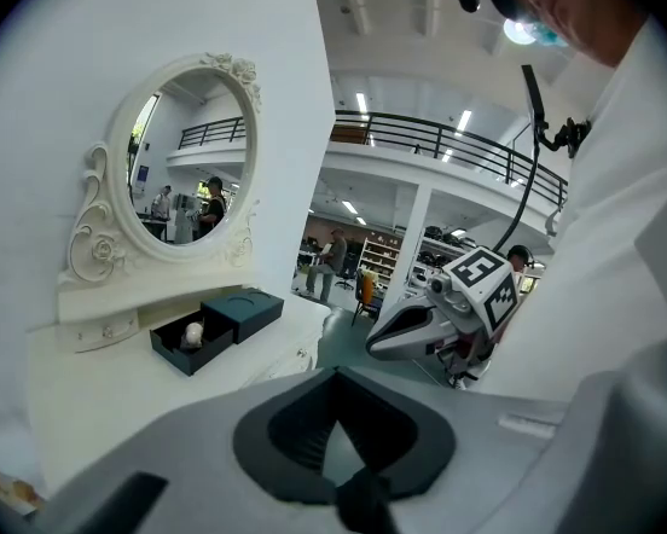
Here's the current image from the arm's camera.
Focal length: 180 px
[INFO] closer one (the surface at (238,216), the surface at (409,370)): surface at (238,216)
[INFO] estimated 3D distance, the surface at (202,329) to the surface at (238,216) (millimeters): 470
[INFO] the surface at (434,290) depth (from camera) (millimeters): 228
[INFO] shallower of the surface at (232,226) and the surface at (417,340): surface at (417,340)
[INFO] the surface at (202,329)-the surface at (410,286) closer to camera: surface at (202,329)
